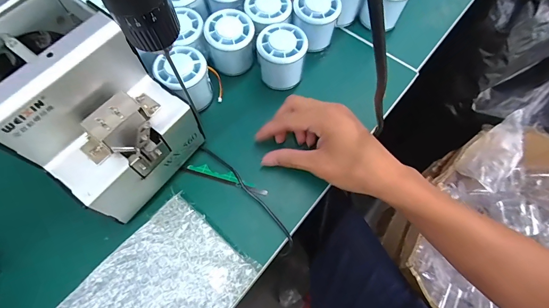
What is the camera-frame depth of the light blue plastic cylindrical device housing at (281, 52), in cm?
37.0
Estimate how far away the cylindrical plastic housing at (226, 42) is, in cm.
37.9
